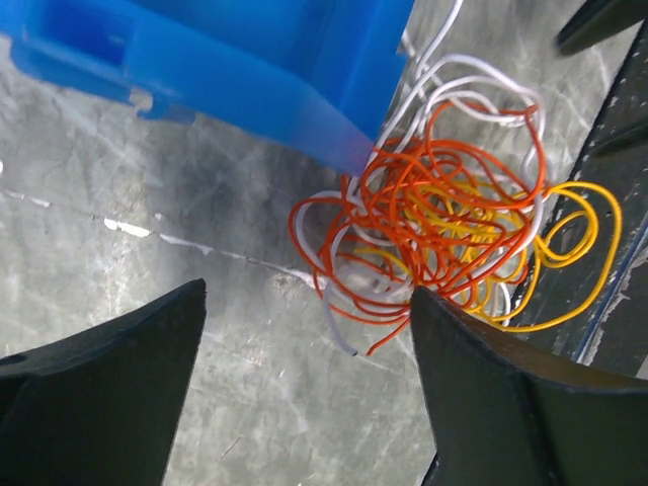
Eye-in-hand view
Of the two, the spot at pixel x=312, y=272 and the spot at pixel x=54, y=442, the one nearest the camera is the spot at pixel x=54, y=442.
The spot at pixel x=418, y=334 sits 135 millimeters from the camera.
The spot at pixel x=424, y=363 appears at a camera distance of 126 millimeters.
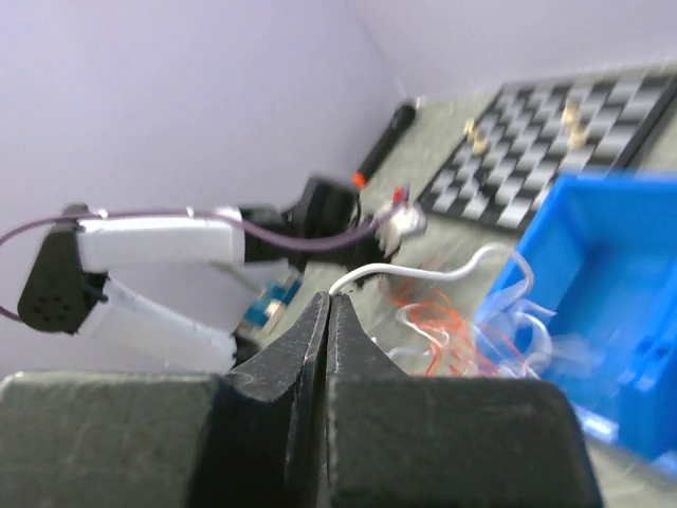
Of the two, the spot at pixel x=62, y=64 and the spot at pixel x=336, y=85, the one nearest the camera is the spot at pixel x=62, y=64.
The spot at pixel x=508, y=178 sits 653 millimeters from the camera.
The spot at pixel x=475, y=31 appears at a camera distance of 797 millimeters.
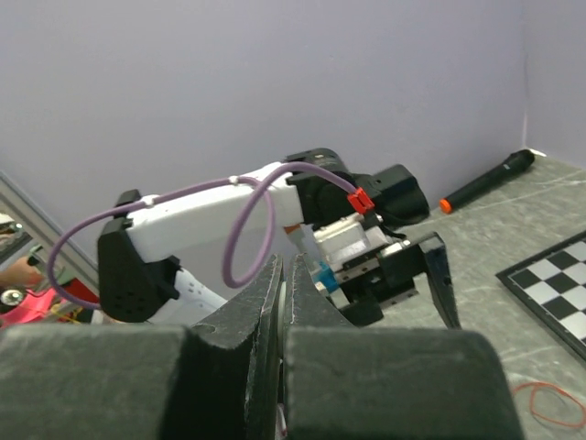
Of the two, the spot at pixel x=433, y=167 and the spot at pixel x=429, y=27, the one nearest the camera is the spot at pixel x=429, y=27.
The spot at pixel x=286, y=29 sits 618 millimeters from the camera.
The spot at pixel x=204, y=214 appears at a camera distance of 358 millimeters.
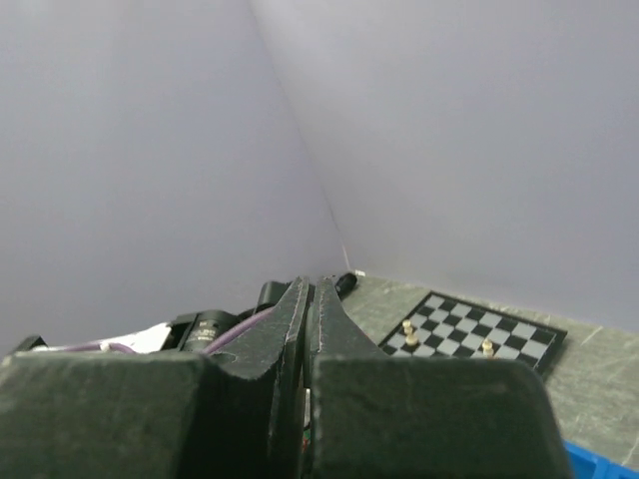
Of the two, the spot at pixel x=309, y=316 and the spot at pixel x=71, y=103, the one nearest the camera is the spot at pixel x=309, y=316.
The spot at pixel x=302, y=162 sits 1063 millimeters from the camera.
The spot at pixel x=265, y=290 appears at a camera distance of 353 millimeters.
